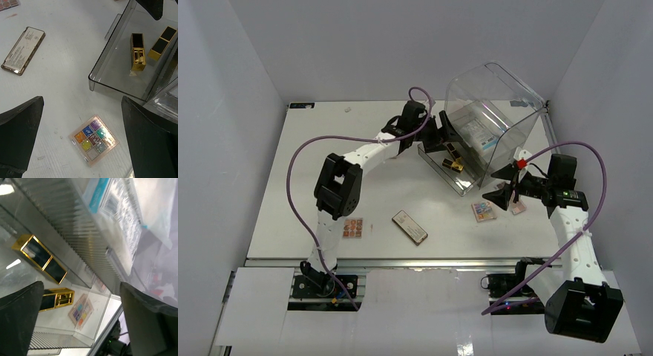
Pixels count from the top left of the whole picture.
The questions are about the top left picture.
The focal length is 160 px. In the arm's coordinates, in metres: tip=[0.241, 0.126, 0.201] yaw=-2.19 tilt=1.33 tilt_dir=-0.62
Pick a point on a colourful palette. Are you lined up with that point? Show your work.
Colourful palette: pixel (93, 139)
Spot straight below the gripper: (82, 130)
Gap right in the image ≈ 0.021 m
Gap up in the image ≈ -0.016 m
Image right, in the arm's axes = (cos(yaw), sin(yaw)) = (cos(-2.19), sin(-2.19)) = (-0.580, -0.814)
Image up, in the arm's axes = (-sin(yaw), cos(yaw)) = (0.814, -0.580)
Move = gap right * image right + gap up * image up = 0.021 * (-0.580, -0.814) + (-0.016) * (0.814, -0.580) = (-0.025, -0.008) m
New position = tip + move = (0.241, 0.126) + (-0.025, -0.008) = (0.216, 0.118) m
Distance to move = sqrt((-0.025)^2 + (-0.008)^2) = 0.026 m
Lined up (within 0.02 m)? 0.026 >= 0.02, so no
